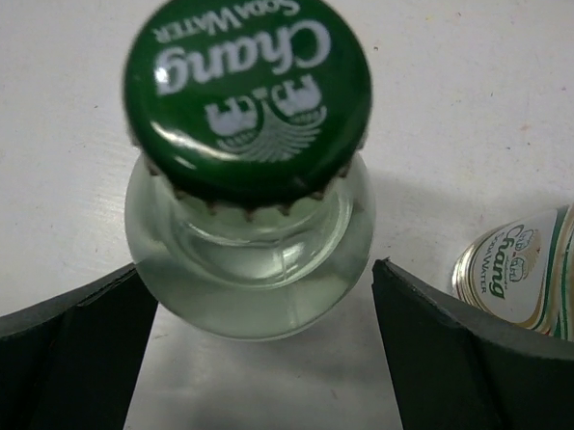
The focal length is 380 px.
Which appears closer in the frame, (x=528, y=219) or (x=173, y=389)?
(x=528, y=219)

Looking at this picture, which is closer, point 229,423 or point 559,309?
point 559,309

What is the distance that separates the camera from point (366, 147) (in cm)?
22.1

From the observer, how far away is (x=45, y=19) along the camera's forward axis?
0.732 ft

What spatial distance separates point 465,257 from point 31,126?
0.244 metres

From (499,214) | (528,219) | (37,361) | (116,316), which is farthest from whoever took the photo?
(499,214)

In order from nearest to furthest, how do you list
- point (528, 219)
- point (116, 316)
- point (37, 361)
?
1. point (37, 361)
2. point (116, 316)
3. point (528, 219)

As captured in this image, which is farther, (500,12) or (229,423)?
(500,12)

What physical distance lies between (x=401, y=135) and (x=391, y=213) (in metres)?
0.049

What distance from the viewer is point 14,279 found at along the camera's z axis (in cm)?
18.8

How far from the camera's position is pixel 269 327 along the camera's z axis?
0.099m

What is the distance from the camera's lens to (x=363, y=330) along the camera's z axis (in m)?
0.197

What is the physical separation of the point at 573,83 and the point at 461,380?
255 millimetres

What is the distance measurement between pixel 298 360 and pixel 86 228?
0.131m

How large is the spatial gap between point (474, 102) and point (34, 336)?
0.822 feet

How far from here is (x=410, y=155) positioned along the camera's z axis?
0.223 metres

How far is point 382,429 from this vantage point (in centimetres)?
18.6

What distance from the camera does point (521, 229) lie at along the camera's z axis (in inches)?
6.15

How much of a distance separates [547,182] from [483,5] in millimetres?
126

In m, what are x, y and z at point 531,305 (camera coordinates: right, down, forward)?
(0.090, 0.033, 0.138)

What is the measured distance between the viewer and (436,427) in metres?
0.088

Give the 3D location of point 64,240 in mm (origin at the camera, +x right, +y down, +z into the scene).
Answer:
(-117, 13, 194)

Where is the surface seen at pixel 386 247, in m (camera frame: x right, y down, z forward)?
(0.055, 0.018, 0.209)
